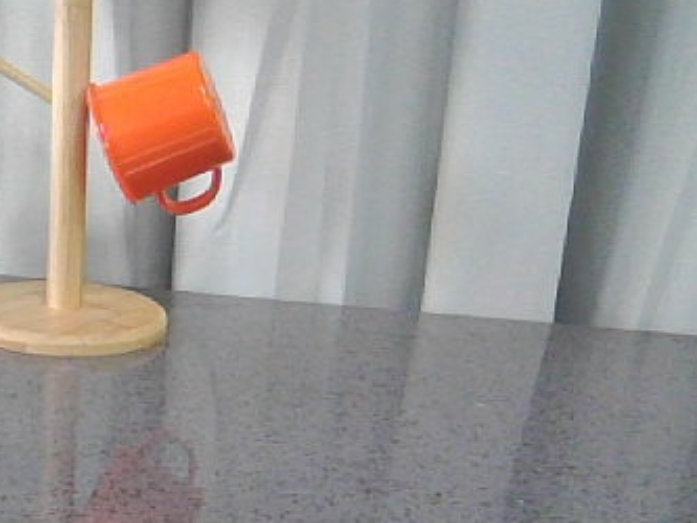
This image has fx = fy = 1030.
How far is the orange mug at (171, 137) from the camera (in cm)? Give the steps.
Real size ≈ 7.0 cm
Edges: (108, 158), (226, 121)
Size in the image = √((226 - 108)² + (158 - 121)²) = 124 px
Distance from the camera = focal length · real size / size in the image = 1030 · 7.0 / 124 = 58.1 cm
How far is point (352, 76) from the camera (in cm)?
70.4
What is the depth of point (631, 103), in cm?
70.2
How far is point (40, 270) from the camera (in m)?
0.771
